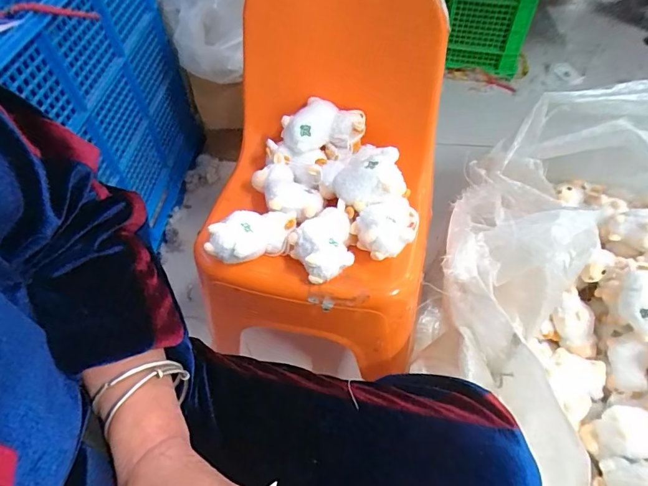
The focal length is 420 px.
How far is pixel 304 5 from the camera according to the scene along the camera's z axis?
0.670 meters

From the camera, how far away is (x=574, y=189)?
0.868 m

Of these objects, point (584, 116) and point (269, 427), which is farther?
point (584, 116)

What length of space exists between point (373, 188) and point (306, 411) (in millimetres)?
316

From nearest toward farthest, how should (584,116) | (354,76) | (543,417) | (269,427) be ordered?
(269,427) < (543,417) < (354,76) < (584,116)

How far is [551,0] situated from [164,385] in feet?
6.551

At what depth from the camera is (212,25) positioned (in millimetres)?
861

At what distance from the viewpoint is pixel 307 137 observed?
63.9 cm

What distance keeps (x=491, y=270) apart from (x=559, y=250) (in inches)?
3.93

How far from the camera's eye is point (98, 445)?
0.984ft

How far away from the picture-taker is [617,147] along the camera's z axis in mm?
758

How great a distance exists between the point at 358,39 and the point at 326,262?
0.377 m

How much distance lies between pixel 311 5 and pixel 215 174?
572mm

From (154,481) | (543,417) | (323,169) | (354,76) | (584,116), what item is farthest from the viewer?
(584,116)

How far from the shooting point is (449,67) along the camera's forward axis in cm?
139.7

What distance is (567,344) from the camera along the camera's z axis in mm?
755

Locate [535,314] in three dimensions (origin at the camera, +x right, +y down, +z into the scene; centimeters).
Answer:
(31.9, 10.9, 64.1)

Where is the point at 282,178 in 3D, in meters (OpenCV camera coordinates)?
(-0.062, -0.097, 0.636)

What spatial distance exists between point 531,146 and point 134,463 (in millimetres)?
823

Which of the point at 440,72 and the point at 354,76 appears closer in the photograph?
the point at 440,72

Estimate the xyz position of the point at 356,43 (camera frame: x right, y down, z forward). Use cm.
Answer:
(5.1, -31.9, 68.0)

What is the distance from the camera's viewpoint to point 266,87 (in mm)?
914
